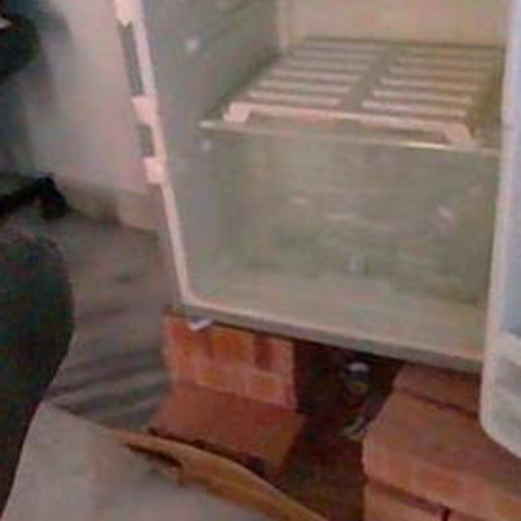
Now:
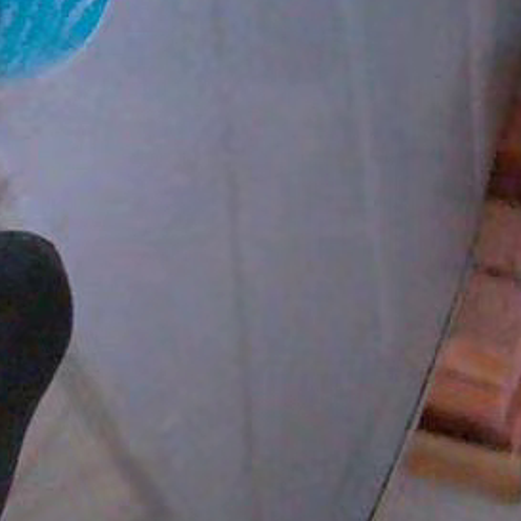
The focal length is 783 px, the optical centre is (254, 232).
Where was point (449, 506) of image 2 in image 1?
out of view
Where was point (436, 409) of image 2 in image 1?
out of view
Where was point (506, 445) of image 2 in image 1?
out of view
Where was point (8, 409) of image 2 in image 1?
on the gripper
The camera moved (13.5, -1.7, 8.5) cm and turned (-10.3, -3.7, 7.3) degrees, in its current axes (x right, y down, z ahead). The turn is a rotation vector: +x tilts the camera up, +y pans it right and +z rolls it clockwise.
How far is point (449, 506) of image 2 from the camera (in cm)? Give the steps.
In image 1: out of view, so can't triangulate
Depth by eye: about 80.4 cm
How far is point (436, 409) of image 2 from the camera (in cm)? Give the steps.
In image 1: out of view, so can't triangulate
Depth by eye: about 80.3 cm
